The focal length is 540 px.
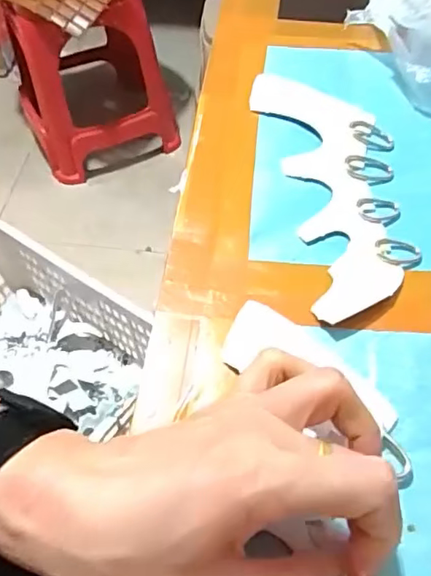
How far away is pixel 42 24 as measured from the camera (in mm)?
1122

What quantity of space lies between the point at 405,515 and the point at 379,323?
98mm

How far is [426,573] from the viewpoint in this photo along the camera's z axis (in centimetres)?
22.4

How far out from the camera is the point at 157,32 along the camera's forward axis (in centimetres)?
184.6

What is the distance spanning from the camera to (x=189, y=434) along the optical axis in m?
0.211

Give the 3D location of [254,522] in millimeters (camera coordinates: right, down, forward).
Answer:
(14, 79, 185)

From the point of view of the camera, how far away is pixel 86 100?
1595 mm

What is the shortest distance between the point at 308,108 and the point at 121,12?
939 mm

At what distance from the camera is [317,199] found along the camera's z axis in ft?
1.132

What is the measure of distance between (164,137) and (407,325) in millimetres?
1245

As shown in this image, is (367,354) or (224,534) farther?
(367,354)

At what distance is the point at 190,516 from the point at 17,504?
0.066 meters

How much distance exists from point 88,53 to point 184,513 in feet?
5.048

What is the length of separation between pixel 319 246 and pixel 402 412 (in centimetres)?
10.9

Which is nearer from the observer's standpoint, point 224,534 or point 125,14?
point 224,534

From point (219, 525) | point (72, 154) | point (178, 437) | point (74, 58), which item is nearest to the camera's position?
point (219, 525)

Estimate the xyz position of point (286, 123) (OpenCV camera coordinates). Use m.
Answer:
(0.052, -0.118, 0.388)

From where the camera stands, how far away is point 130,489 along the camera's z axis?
0.200 meters

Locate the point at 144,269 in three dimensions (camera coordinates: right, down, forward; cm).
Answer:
(-16.4, -4.3, 128.7)

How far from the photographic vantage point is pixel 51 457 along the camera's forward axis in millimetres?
220

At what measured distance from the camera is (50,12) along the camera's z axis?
1.071 m

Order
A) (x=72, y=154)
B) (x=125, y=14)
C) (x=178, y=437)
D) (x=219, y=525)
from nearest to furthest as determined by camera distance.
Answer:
(x=219, y=525), (x=178, y=437), (x=125, y=14), (x=72, y=154)

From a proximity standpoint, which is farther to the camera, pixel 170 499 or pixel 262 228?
pixel 262 228
